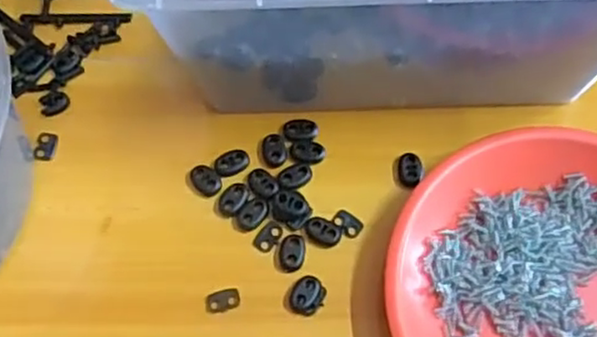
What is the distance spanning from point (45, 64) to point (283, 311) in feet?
0.754

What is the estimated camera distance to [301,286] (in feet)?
1.266

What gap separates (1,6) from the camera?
1.575ft

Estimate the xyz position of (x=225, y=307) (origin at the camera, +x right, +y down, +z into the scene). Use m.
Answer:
(-0.041, 0.078, 0.386)

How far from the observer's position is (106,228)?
1.341ft

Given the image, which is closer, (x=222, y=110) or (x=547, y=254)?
(x=547, y=254)

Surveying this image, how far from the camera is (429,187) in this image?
1.272ft

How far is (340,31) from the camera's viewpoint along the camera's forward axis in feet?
1.402

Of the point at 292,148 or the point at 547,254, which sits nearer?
the point at 547,254

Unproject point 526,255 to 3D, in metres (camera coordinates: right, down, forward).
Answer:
(0.130, 0.049, 0.382)

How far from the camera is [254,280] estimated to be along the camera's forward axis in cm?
39.3

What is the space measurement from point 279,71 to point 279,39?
21mm

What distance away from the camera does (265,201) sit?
1.342ft

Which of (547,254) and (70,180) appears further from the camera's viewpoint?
(70,180)

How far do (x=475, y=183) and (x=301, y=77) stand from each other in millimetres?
128

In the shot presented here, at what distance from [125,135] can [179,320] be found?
12.7 centimetres

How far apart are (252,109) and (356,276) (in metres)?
0.127

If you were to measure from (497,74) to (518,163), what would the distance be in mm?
55

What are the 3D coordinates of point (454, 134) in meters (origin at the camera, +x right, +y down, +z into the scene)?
(0.103, -0.023, 0.441)

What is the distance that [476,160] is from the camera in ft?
1.299

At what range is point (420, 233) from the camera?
1.260 feet
